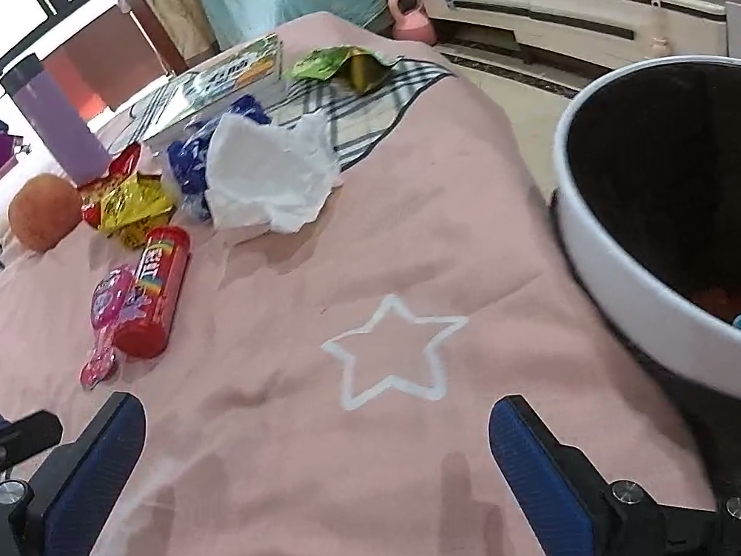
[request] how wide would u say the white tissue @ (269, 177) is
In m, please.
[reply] 0.079 m.
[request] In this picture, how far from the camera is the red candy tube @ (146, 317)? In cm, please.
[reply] 23.5 cm.
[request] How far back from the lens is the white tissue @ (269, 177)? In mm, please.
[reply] 253 mm.
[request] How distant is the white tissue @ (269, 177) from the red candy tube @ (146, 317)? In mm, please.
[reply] 104 mm.
